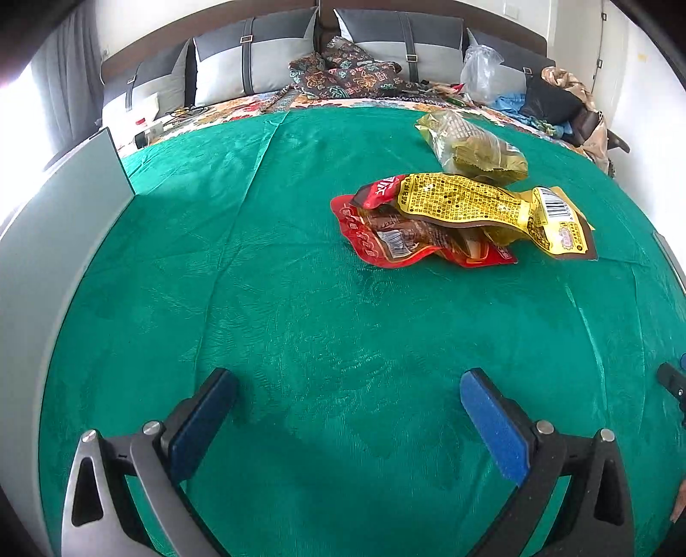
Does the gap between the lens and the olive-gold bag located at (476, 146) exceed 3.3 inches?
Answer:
yes
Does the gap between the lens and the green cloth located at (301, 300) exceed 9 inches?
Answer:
no
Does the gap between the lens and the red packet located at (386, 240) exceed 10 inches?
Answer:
no
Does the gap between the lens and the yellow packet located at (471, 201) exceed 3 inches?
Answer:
yes
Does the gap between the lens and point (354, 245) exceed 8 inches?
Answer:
no
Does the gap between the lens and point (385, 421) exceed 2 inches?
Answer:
yes
